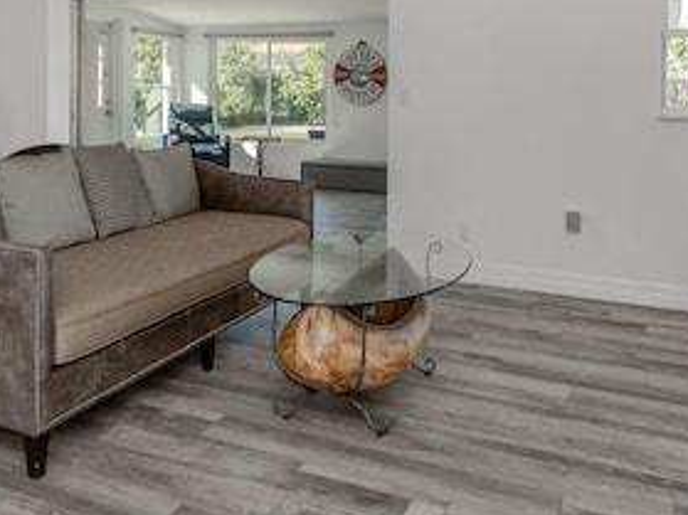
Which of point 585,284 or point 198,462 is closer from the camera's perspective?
point 198,462

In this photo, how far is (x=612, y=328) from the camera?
4.16m

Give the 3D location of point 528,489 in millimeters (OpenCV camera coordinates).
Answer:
(550, 680, 2554)

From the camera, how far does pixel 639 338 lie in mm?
4018

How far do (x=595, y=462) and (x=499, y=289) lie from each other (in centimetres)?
215

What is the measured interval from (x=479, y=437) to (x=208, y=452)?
94 cm

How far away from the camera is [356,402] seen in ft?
9.89

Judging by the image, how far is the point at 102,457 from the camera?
262 cm

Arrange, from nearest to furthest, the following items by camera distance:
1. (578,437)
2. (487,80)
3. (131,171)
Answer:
(578,437) → (131,171) → (487,80)

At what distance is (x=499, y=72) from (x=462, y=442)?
259 centimetres

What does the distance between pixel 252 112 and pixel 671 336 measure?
6707 millimetres

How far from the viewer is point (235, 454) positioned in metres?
2.69

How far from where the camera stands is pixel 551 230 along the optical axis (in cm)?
478

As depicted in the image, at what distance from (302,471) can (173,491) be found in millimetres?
409

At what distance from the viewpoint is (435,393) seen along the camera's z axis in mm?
3244

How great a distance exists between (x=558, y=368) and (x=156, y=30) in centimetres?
660

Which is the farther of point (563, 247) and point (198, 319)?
point (563, 247)

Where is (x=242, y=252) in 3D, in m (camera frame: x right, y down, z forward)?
(-0.45, -0.03, 3.46)

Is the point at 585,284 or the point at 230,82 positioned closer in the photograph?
the point at 585,284

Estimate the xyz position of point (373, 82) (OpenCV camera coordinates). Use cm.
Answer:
(35, -213, 924)

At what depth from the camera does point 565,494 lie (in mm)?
2537

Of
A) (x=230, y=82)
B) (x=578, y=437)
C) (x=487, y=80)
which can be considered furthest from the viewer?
(x=230, y=82)

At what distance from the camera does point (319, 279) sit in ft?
9.96
